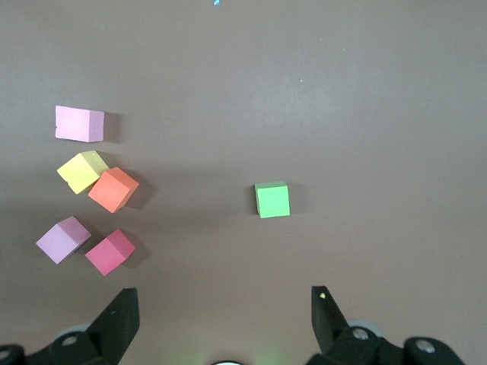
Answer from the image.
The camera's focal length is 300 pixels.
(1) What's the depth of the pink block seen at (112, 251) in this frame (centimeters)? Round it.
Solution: Depth: 59 centimeters.
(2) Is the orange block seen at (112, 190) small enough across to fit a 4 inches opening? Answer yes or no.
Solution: yes
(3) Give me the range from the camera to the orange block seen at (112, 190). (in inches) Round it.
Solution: Maybe 22 inches.
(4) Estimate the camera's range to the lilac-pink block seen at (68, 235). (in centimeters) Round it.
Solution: It's about 58 centimeters away.
